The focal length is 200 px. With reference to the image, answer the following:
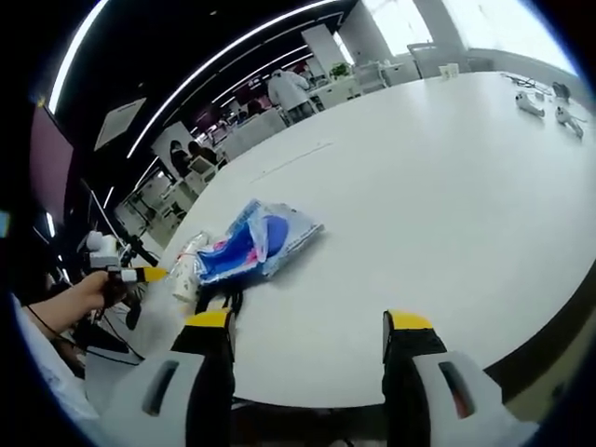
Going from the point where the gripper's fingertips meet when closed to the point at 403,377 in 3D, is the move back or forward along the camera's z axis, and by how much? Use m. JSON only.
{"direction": "back", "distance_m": 0.074}

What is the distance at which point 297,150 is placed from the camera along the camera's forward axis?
61.7 cm

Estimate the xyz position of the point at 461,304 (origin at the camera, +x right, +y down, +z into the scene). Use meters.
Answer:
(0.139, 0.071, 0.126)

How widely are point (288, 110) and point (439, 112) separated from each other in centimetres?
257.5

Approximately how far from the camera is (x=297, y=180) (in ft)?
1.487

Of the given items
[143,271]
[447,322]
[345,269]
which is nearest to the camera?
[447,322]

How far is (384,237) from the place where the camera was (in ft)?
0.740

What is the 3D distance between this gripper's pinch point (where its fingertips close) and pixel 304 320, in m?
0.087

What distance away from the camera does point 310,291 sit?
0.222 metres

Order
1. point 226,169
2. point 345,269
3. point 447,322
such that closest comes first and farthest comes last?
point 447,322 → point 345,269 → point 226,169

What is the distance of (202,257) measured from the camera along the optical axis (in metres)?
0.307

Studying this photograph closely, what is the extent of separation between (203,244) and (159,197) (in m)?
4.937

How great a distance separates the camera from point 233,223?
398 millimetres

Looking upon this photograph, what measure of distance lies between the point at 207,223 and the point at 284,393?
1.823 feet

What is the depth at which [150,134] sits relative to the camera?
3.627 meters

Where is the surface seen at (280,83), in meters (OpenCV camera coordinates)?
(-0.363, -1.939, 2.132)

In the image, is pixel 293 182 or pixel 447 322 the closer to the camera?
pixel 447 322

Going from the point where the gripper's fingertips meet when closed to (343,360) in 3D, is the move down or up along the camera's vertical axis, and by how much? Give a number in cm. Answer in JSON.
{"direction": "down", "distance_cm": 6.9}

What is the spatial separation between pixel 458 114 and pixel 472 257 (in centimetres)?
44.2

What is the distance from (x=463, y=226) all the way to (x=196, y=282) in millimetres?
405

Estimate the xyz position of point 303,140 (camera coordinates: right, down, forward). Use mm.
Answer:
(-16, -321, 683)

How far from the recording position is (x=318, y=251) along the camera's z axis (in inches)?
10.30

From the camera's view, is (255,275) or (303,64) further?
(303,64)

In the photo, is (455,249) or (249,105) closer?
(455,249)

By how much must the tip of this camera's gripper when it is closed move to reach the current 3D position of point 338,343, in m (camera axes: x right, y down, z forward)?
(0.019, 0.057, 0.036)

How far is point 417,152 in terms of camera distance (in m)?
0.308

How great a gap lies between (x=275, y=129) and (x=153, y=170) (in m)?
5.240
